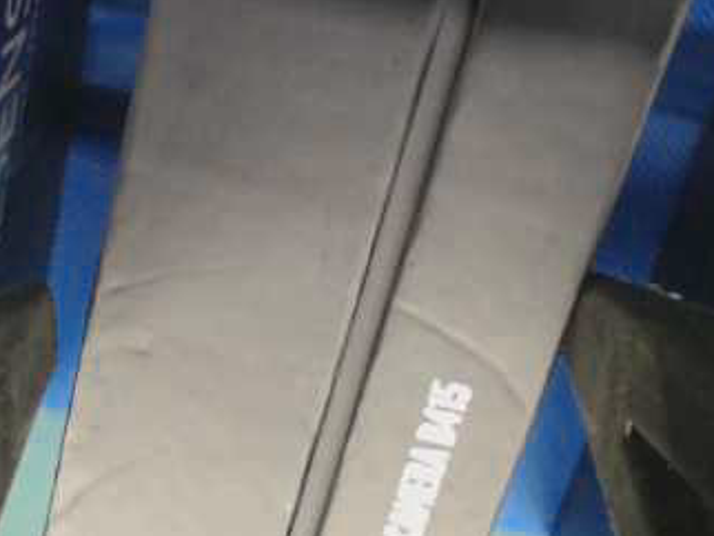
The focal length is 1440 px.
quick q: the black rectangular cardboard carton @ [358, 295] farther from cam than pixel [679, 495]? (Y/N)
Y
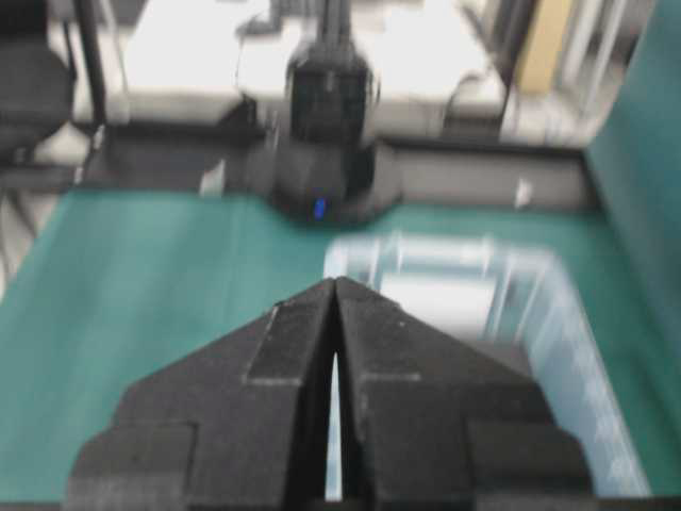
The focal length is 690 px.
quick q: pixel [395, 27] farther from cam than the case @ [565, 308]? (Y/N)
Y
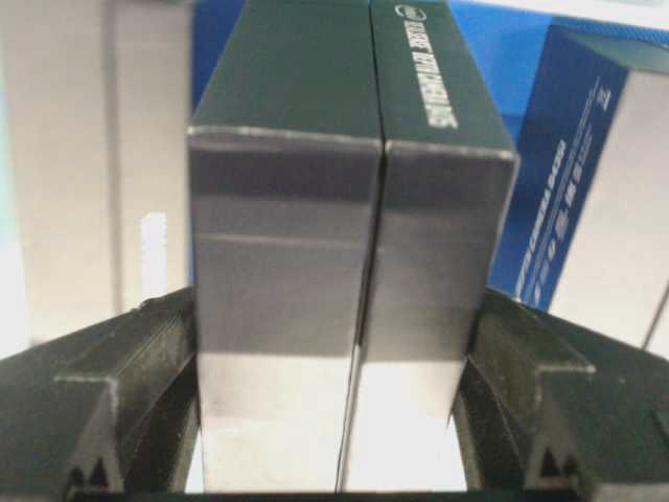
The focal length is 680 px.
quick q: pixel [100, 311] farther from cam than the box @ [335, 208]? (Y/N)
Y
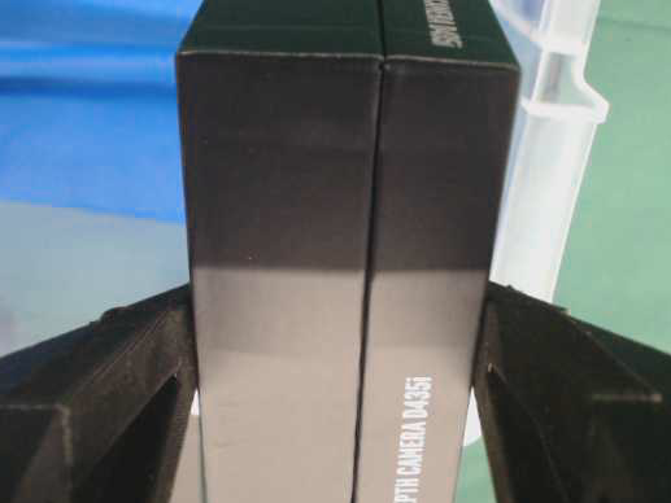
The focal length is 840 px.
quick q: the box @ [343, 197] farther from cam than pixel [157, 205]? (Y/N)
N
